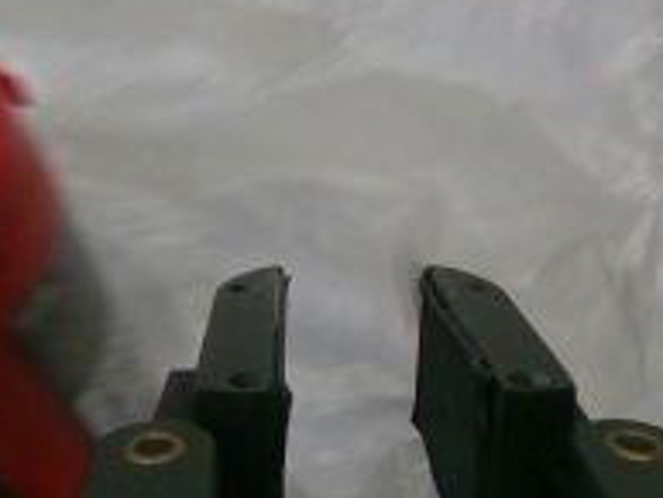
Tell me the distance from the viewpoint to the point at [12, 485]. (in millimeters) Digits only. 91
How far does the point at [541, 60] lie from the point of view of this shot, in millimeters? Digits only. 211
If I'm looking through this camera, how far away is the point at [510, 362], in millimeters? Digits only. 81
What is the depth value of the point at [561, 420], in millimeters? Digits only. 76
